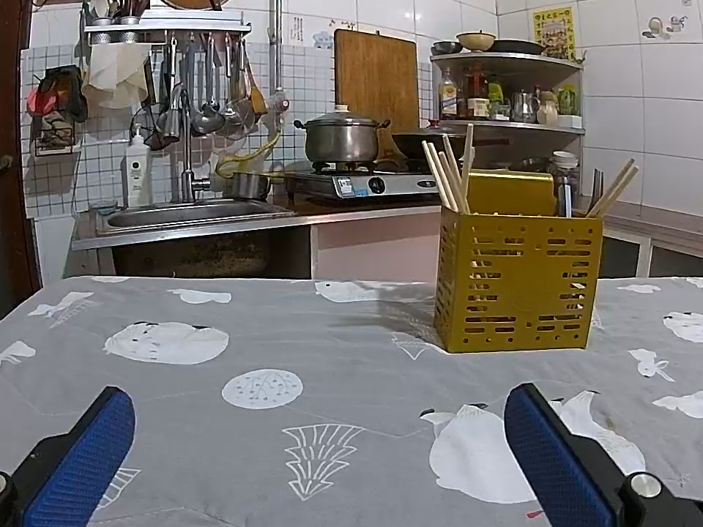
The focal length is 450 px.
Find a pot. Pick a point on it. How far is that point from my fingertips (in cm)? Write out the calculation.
Where the fingertips would meet: at (315, 382), depth: about 13.1 cm
Pot: at (338, 140), depth: about 141.9 cm
Ahead = object depth - fingertip depth = 141.9 - 13.1 = 128.8 cm
Right of the fingertips: about 7.2 cm
Down from the fingertips: about -43.5 cm
Straight-line distance = sqrt(ahead^2 + right^2 + down^2) = sqrt(128.8^2 + 7.2^2 + (-43.5)^2) = 136.1 cm
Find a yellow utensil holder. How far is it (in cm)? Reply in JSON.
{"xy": [518, 278], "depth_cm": 38.4}
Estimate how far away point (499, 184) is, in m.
0.436
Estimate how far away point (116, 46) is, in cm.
122.7
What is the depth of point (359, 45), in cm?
177.1
